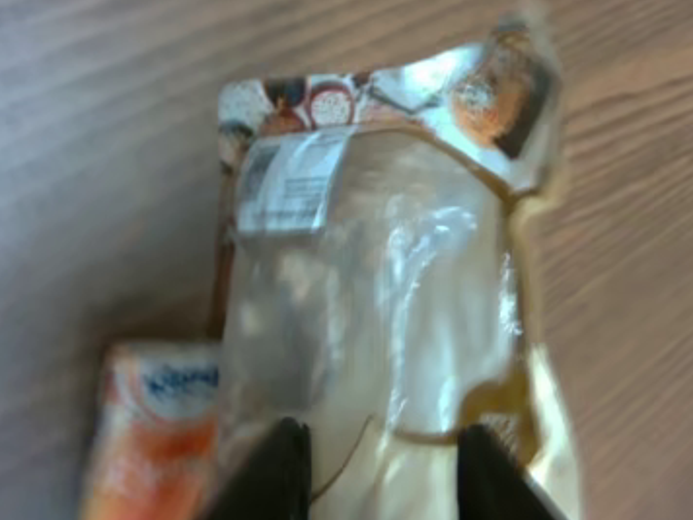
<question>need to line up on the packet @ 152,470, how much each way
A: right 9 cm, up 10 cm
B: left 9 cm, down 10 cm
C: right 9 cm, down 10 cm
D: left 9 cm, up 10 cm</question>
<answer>B</answer>
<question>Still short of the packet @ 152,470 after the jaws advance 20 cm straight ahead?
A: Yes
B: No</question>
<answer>B</answer>
